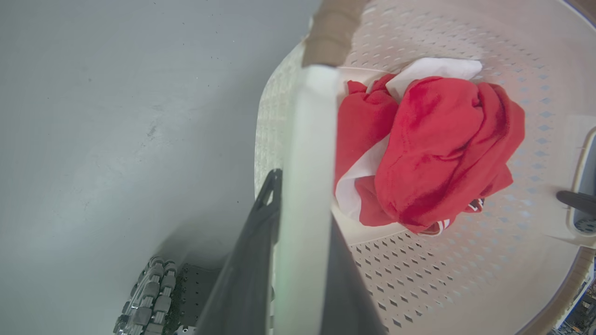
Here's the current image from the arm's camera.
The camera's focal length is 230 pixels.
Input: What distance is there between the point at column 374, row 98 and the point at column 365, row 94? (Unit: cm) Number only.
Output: 1.2
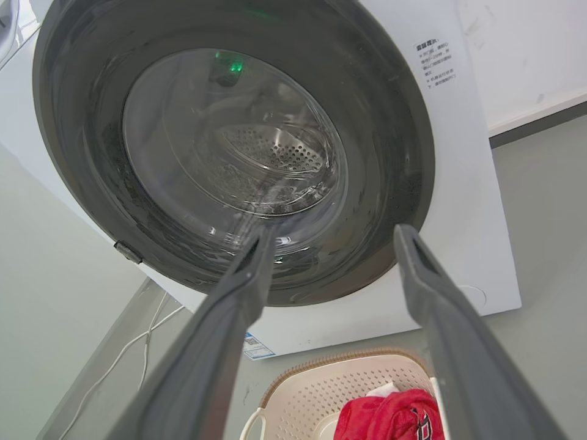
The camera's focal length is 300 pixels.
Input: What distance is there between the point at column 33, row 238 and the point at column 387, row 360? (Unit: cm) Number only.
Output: 116.4
